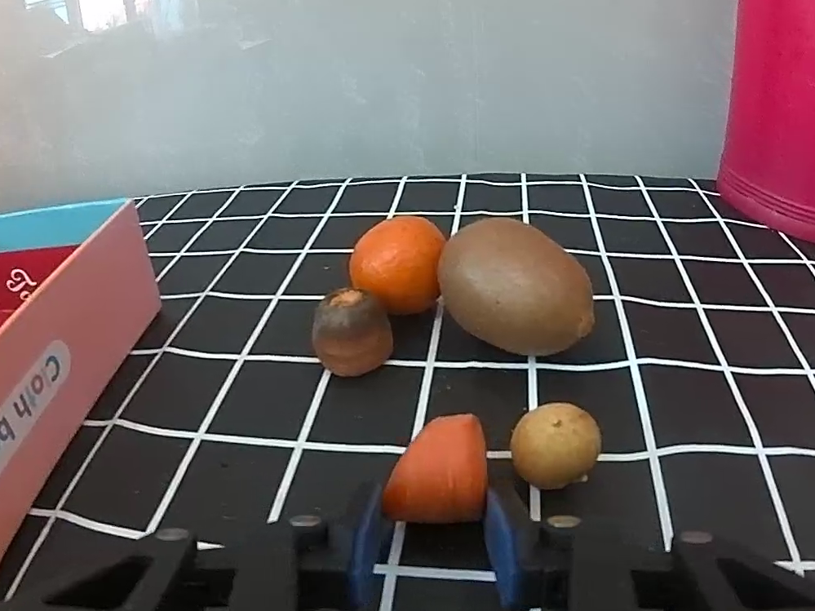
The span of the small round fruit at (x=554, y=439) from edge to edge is 26 millimeters.
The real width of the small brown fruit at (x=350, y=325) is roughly 30 millimeters.
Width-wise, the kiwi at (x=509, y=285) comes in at 62 millimeters.
